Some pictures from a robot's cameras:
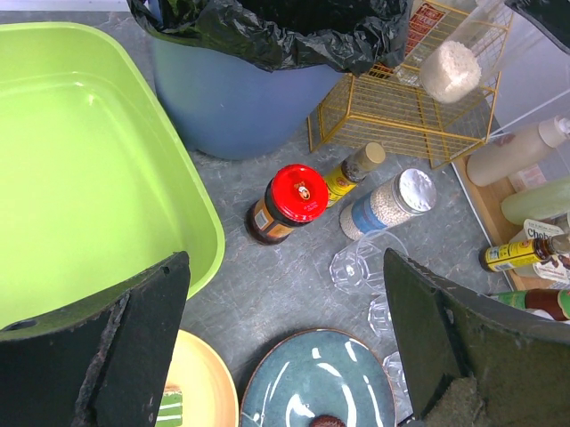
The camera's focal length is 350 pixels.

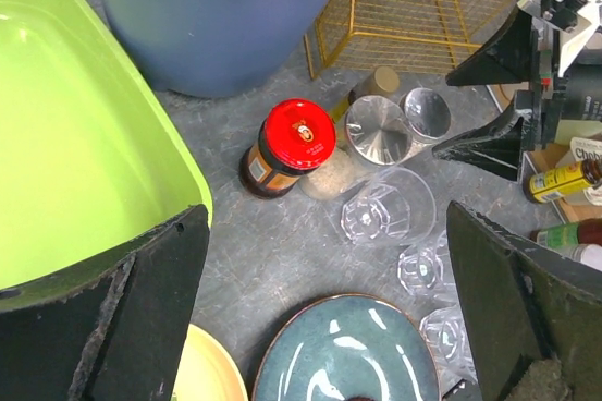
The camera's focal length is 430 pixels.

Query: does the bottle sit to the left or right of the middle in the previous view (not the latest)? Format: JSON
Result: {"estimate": "right"}
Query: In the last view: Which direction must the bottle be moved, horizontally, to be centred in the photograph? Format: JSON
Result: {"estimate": "left"}
